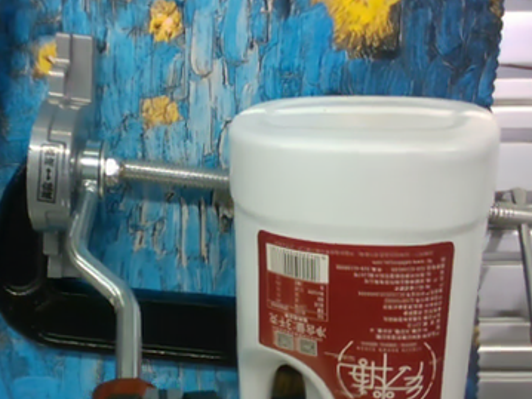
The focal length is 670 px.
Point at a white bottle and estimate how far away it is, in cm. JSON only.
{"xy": [365, 171], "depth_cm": 29.8}
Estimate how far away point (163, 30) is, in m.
0.412
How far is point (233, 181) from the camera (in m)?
0.346
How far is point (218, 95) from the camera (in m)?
0.420
